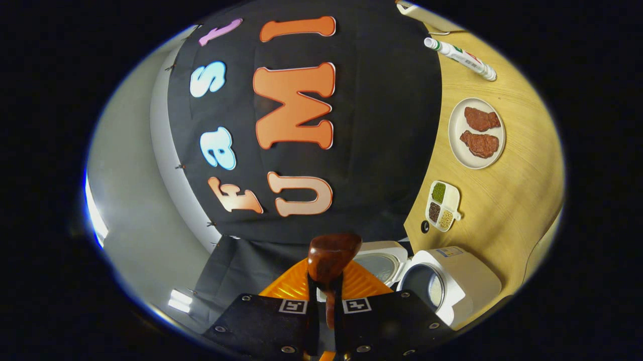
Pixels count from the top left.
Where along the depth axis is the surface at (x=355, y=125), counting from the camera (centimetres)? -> 54.7 centimetres
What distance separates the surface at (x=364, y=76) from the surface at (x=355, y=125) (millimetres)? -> 216 millimetres
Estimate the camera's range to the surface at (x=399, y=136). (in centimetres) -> 55.9 centimetres
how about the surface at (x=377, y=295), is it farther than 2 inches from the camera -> yes
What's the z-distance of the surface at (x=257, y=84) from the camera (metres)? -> 0.459 metres
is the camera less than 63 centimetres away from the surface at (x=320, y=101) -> yes
